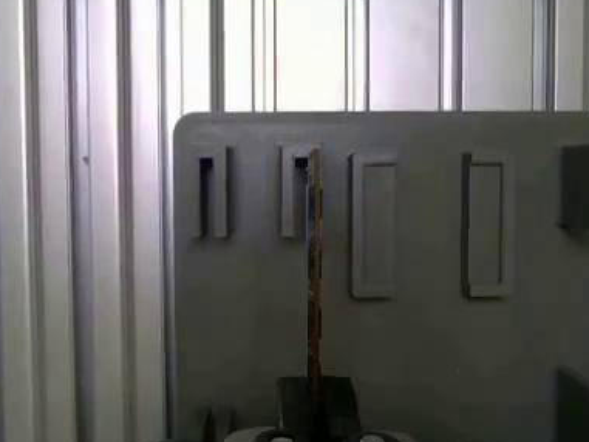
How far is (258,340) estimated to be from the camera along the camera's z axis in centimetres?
25.6

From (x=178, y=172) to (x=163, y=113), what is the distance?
0.03 meters

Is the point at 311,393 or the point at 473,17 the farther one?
the point at 473,17

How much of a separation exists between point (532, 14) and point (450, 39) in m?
0.04

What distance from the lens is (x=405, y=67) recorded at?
0.26m

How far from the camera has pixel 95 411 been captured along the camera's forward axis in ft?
0.86

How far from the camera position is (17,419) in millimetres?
260

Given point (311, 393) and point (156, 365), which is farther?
point (156, 365)

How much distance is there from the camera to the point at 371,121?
251 mm

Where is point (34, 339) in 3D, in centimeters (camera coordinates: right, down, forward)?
(-11.2, 5.1, 25.8)

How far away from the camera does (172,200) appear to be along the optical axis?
0.26 meters

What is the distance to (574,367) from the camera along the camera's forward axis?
26.3 centimetres

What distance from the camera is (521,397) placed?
10.36 inches

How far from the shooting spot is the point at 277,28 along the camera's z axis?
0.25m

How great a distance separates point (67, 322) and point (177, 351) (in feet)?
0.16

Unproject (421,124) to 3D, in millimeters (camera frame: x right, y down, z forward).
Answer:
(51, -39, 252)

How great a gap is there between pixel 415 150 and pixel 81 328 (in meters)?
0.16

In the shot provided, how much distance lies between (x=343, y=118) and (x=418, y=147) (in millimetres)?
33

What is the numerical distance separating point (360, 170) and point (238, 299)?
0.07m

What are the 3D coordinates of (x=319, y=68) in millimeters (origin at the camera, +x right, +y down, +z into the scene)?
(10, -64, 256)
